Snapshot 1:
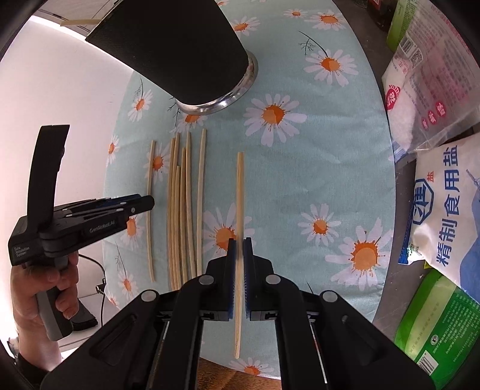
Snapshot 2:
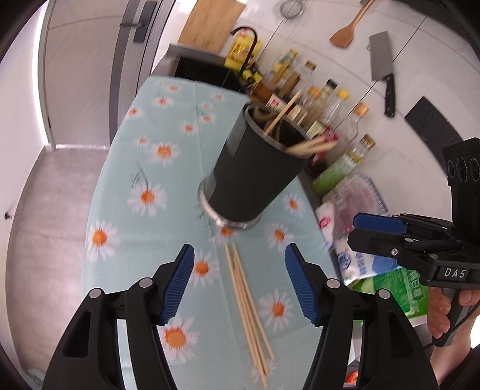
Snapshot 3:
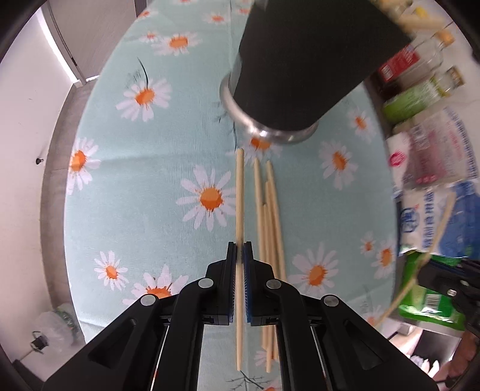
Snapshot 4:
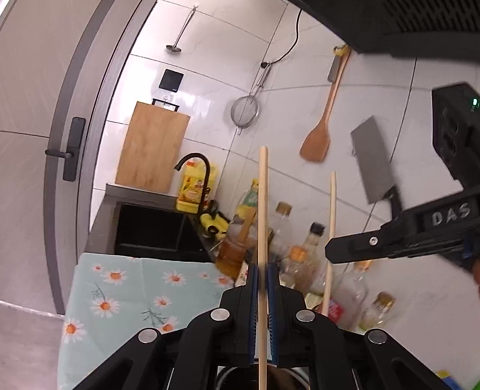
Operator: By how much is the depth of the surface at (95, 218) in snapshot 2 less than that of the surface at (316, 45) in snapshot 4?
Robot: 18.5 in.
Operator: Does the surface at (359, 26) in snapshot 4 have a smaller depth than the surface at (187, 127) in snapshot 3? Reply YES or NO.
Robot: NO.
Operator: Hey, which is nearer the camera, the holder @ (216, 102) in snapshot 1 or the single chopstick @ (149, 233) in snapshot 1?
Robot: The holder.
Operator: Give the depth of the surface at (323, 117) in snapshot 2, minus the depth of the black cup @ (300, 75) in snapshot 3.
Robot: 13.2 in.
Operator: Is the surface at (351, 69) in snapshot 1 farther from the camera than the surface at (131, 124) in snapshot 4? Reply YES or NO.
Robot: NO.
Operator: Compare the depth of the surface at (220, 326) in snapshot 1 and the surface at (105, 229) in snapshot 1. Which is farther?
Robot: The surface at (220, 326) in snapshot 1.
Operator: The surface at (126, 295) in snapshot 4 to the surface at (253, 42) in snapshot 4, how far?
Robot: About 44.6 in.
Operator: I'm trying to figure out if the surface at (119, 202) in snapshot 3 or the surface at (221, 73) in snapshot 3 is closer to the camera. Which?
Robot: The surface at (119, 202) in snapshot 3.
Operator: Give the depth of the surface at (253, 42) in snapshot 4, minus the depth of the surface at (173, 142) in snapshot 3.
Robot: 31.6 in.
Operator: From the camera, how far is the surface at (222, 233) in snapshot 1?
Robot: About 7.2 in.
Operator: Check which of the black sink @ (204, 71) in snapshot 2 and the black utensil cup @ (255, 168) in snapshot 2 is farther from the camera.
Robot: The black sink.
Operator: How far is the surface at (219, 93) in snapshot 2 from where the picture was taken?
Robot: About 22.6 in.
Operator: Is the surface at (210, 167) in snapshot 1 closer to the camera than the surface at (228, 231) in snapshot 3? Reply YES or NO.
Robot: NO.
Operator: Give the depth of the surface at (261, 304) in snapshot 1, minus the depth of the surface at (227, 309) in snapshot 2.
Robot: -5.9 in.
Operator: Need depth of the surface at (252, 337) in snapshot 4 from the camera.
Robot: About 2.7 in.
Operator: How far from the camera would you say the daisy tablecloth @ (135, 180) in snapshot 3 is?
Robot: About 5.8 in.
